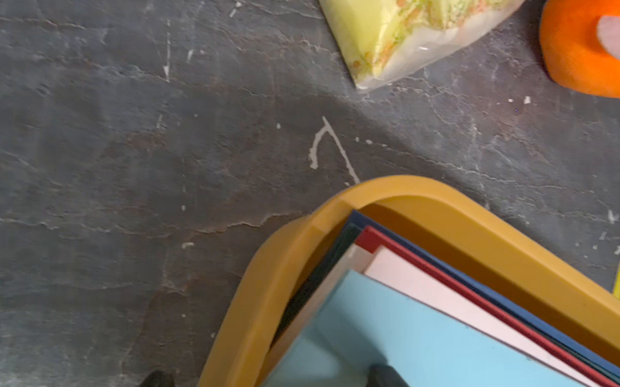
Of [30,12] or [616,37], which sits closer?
[30,12]

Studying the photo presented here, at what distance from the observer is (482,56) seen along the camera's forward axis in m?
0.23

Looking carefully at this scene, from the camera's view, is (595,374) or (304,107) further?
(304,107)

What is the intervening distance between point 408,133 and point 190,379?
0.513 ft

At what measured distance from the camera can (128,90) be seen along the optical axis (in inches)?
5.24

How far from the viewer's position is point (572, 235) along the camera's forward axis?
10.05 inches

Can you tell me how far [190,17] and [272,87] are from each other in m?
0.05

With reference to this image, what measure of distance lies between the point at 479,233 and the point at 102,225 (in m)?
0.14

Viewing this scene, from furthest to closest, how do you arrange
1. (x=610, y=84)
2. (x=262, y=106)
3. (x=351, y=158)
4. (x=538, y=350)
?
(x=610, y=84), (x=351, y=158), (x=262, y=106), (x=538, y=350)

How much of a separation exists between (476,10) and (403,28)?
0.03 metres

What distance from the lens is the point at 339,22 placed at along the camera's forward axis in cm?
16.6

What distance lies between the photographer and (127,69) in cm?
13.3

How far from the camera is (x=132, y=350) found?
126mm

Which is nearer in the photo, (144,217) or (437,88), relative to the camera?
(144,217)

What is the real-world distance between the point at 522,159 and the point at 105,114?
24.1 centimetres

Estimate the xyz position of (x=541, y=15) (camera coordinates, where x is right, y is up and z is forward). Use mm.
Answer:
(143, 104, 235)

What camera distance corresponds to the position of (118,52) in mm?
133

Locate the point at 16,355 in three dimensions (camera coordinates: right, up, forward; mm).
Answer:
(-103, -53, 109)

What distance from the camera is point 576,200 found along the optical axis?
10.23 inches

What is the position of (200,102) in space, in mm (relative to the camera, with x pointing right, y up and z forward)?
(-48, 37, 146)

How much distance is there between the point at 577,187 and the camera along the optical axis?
0.858ft

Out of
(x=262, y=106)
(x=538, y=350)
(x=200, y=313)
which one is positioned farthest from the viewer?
(x=262, y=106)

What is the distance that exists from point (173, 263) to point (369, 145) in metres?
0.11
